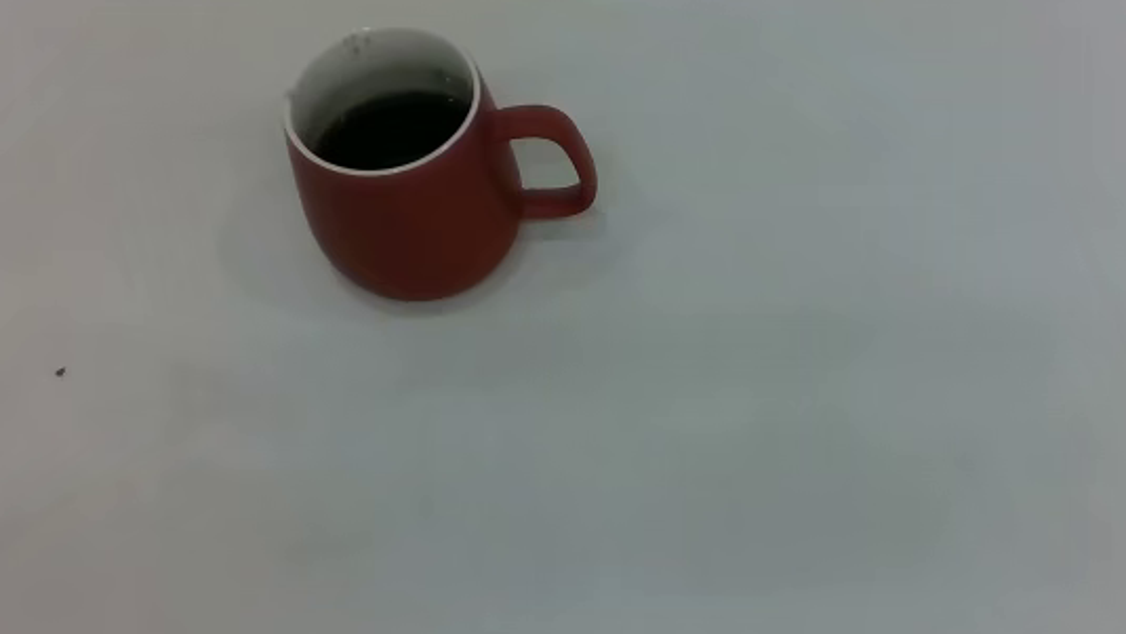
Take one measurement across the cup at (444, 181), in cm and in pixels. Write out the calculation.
True span ~ 11.6 cm
Endpoints: (345, 37), (500, 262)
Span in the image = sqrt((500 - 345)**2 + (262 - 37)**2) = 273 px
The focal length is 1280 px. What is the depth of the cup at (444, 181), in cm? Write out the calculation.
Depth = focal length * true span / span in the image = 1280 * 11.6 / 273 = 54.4 cm
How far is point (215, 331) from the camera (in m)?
0.568
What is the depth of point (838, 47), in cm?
65.4
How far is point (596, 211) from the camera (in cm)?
60.1
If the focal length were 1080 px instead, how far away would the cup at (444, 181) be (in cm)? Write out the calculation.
Depth = focal length * true span / span in the image = 1080 * 11.6 / 273 = 45.9 cm
